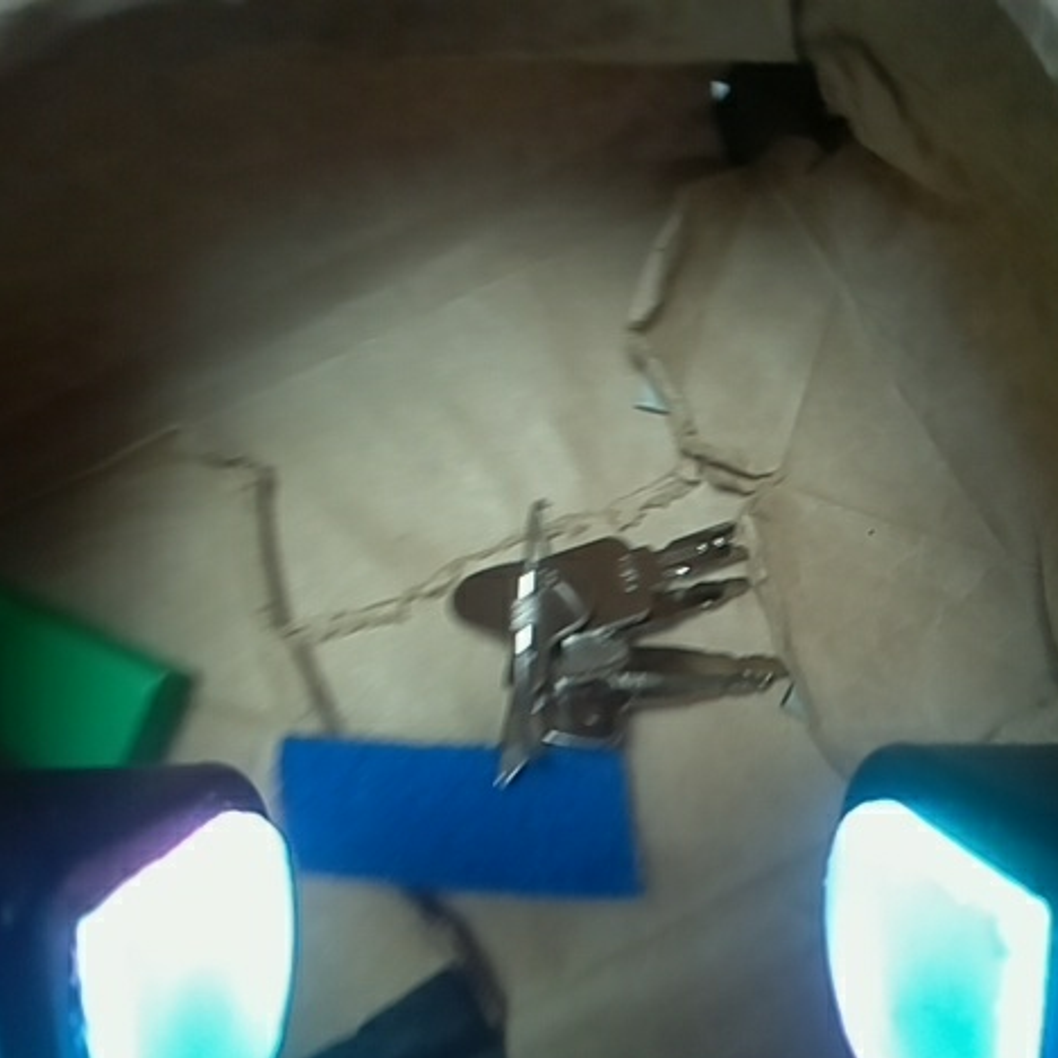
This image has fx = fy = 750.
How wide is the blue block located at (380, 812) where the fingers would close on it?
2.7 centimeters
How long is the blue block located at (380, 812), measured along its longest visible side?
6.8 centimeters
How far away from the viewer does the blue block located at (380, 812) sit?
14.1 centimeters
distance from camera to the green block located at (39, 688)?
15.3 centimeters
